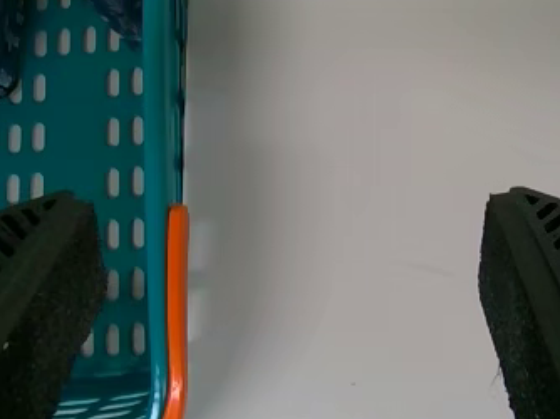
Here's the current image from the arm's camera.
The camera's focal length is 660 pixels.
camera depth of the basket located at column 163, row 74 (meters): 0.272
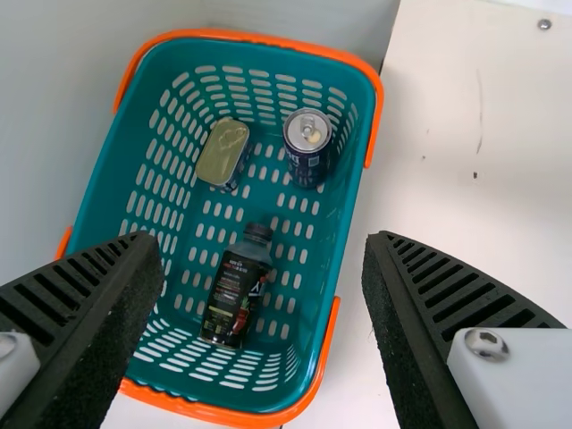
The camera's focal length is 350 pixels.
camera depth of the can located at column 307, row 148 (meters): 0.385
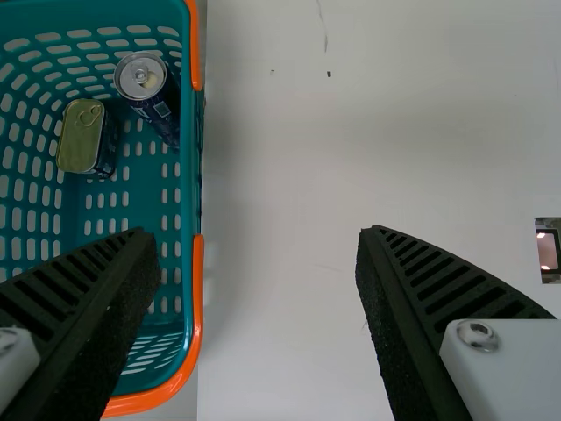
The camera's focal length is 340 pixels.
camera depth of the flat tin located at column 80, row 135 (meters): 0.443
